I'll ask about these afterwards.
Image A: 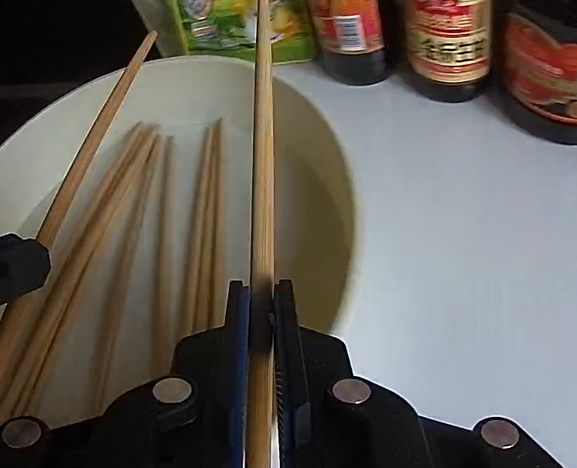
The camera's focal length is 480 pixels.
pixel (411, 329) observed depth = 25.5 cm
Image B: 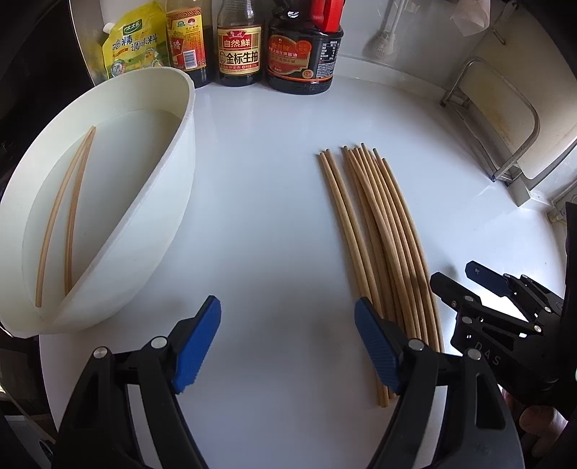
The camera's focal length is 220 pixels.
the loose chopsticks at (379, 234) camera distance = 18.1 cm
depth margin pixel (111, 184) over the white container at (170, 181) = 4.4 cm
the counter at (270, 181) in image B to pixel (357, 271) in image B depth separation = 2.9 cm
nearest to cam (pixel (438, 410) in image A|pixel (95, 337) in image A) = Pixel (438, 410) in image A
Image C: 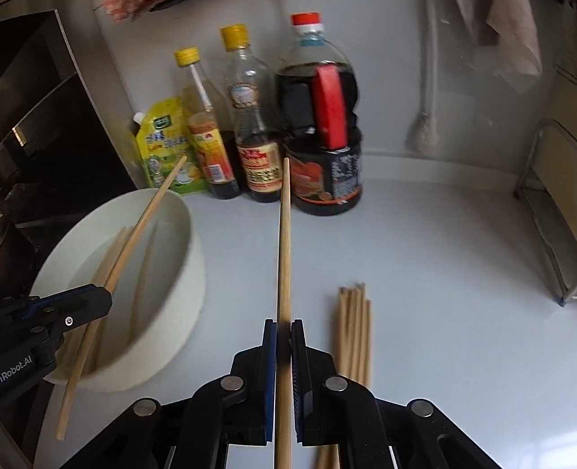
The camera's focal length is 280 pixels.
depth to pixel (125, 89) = 38.1 cm
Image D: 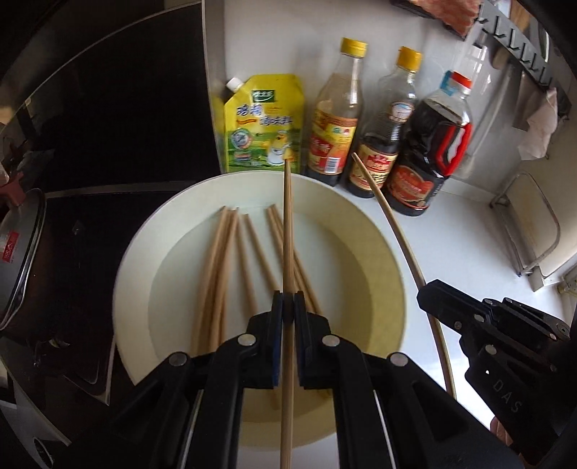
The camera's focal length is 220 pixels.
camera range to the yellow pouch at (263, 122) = 31.6 cm
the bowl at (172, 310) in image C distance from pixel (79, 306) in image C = 10.7 cm
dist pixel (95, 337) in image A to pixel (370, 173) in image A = 20.8 cm
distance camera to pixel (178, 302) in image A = 26.9 cm
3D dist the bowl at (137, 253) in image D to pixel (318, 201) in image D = 22.5 cm
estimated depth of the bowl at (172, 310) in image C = 22.2 cm
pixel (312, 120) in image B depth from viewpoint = 23.8 cm
